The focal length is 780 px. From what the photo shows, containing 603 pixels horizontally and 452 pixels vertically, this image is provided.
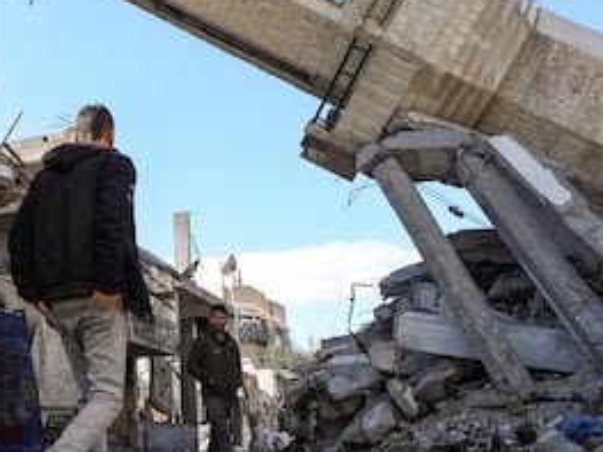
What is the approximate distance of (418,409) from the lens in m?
9.74

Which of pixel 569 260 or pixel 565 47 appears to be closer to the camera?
pixel 569 260

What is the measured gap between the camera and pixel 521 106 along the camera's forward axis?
1299 cm

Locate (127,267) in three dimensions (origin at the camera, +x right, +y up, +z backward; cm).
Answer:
(-78, -18, -343)

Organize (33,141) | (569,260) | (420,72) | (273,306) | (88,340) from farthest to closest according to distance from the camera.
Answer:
(273,306), (33,141), (420,72), (569,260), (88,340)

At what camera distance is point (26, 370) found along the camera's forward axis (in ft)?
35.6

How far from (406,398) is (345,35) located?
5.89 meters

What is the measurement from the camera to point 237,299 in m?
45.3

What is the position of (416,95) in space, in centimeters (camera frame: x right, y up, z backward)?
(178, 208, -1269)

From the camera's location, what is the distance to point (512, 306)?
11.2 metres

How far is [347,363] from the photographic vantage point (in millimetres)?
11321

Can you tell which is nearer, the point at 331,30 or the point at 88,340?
the point at 88,340

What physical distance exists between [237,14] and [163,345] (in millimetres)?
8465

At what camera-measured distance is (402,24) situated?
12.4 m

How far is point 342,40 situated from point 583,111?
3.87 meters

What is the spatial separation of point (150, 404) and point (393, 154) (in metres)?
11.1

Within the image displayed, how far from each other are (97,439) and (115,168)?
47.3 inches

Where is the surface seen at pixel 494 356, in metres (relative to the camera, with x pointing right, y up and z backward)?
(2.19, -1.50, -9.56)

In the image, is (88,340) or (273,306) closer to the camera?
(88,340)

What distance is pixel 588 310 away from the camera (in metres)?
9.30

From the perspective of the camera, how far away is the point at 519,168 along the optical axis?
1064cm

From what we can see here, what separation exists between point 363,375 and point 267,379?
30.8 meters

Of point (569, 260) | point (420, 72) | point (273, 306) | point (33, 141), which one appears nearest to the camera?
point (569, 260)
